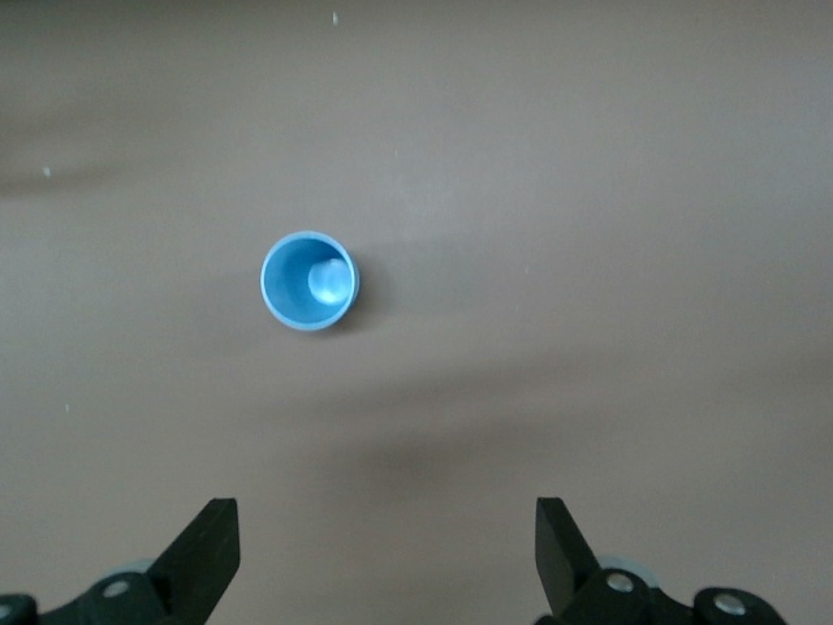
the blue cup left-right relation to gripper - Left.
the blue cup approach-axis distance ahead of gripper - 36.4 cm.
